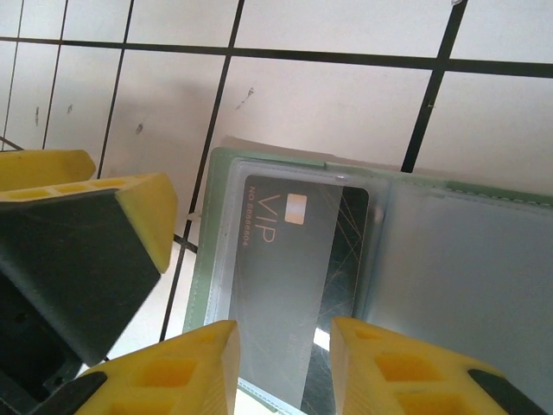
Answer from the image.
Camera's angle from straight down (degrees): 35
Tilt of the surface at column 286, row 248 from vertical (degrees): 89
